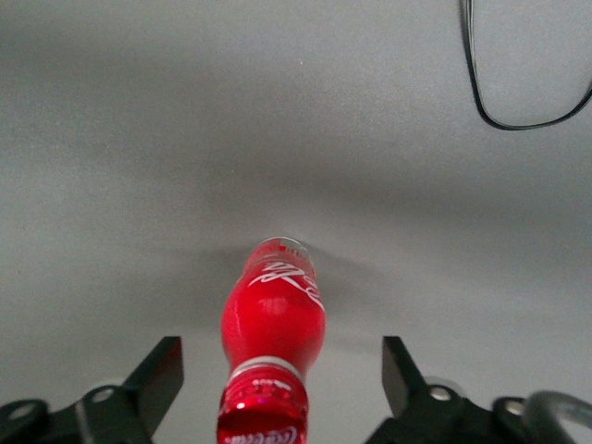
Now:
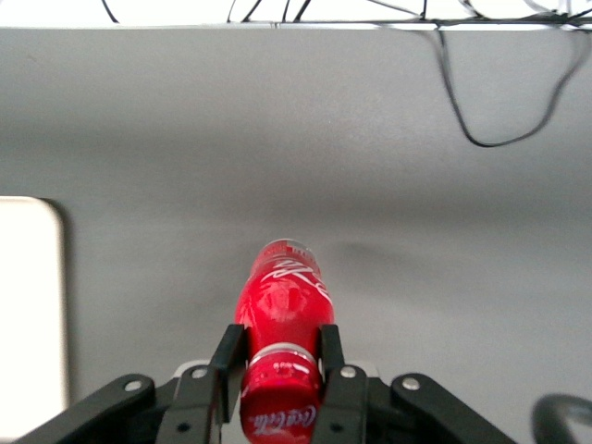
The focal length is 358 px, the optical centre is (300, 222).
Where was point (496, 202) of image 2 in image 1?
[505, 203]
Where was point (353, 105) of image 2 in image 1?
[337, 48]
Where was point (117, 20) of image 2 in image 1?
out of view
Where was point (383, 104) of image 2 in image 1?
[377, 53]
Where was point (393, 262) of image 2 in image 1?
[365, 267]
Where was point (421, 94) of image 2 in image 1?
[429, 46]
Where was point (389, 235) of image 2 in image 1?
[365, 231]
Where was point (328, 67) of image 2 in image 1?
out of view
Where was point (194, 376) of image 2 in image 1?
on the gripper
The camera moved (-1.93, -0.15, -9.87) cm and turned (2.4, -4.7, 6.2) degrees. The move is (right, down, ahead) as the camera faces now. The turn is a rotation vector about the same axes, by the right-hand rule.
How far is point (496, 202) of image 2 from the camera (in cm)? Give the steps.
Same point in image 1: (505, 203)
Lens distortion: small
With the camera's turn undone = (505, 203) rotated by (-2.4, 4.7, -6.2) degrees = (543, 193)
Parallax in x = 543 − 496 = 47 px
Pixels from centre = 543 − 300 = 243 px
Depth = (focal length × move right − pixels from centre × move ahead) / parallax = (358 × (-1.93) − 243 × (-9.87)) / 47 = (-690.94 − (-2398.41)) / 47 = 1707.47 / 47 = 36.3 cm
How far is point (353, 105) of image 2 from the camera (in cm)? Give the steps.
Same point in image 1: (337, 48)
Lens distortion: small
With the camera's turn undone = (337, 48) rotated by (-2.4, 4.7, -6.2) degrees = (348, 60)
Parallax in y = 60 − 105 = -45 px
Pixels from centre = 60 − 222 = -162 px
Depth = (focal length × move down − pixels from centre × move ahead) / parallax = (358 × (-0.15) − (-162) × (-9.87)) / (-45) = (-53.7 − 1598.94) / (-45) = -1652.64 / (-45) = 36.7 cm
